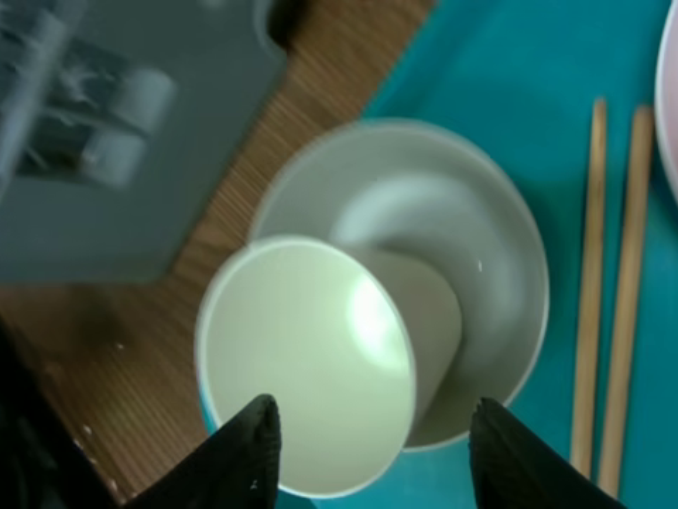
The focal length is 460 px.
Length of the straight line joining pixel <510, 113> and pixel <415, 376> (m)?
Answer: 0.127 meters
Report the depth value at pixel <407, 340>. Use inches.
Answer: 4.6 inches
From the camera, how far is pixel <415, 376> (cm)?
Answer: 11.8 centimeters
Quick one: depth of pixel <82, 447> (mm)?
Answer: 335 millimeters
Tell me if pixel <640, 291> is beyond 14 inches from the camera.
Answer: No
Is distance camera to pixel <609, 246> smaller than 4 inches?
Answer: No
